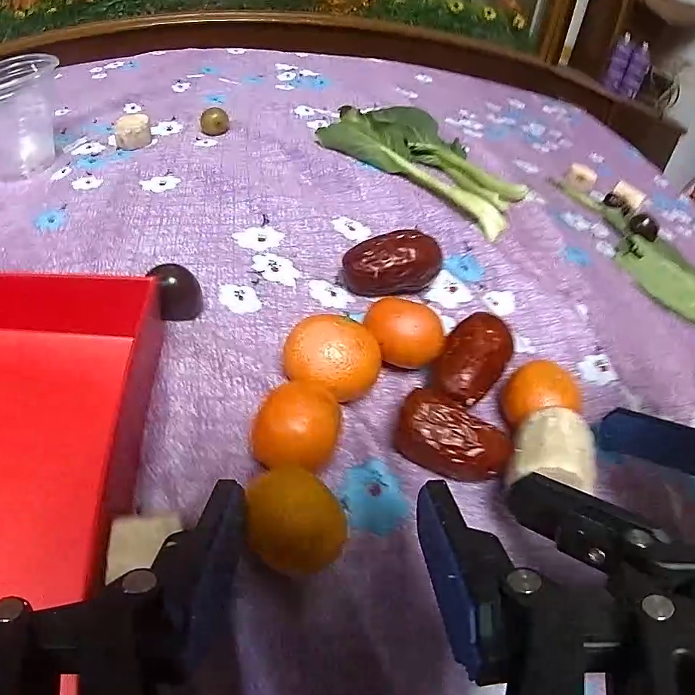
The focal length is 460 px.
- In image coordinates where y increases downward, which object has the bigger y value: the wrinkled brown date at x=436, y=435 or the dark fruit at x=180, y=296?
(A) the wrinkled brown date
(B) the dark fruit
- (A) the wrinkled brown date
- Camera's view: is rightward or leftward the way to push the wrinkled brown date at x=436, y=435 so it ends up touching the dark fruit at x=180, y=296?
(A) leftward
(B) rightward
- (A) leftward
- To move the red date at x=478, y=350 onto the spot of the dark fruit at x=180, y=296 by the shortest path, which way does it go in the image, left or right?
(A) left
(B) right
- (A) left
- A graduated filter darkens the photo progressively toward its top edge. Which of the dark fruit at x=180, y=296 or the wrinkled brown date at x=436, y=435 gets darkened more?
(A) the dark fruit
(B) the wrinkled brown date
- (A) the dark fruit
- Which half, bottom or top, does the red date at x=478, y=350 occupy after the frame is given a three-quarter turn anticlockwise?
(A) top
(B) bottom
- (B) bottom
